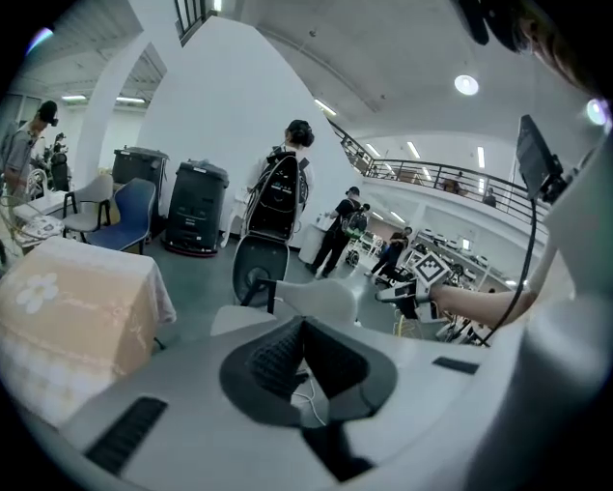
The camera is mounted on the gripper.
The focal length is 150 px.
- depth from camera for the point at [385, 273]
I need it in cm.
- 319.4 cm.
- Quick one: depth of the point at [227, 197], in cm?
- 197.2 cm.
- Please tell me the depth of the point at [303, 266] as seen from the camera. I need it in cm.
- 255.4 cm.
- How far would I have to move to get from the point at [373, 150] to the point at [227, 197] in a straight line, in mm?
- 6397 mm.
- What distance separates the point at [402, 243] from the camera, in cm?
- 299.1 cm.
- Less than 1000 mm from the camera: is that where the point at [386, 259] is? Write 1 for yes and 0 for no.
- 0
